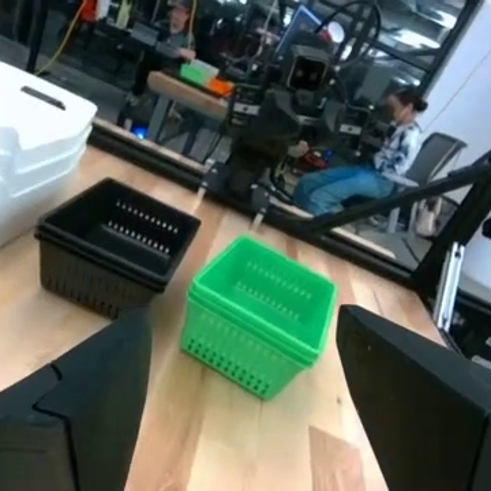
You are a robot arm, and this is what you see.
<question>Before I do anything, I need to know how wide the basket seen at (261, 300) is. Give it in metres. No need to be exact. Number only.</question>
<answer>0.11</answer>
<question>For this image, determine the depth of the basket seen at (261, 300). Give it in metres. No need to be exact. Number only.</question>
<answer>0.49</answer>
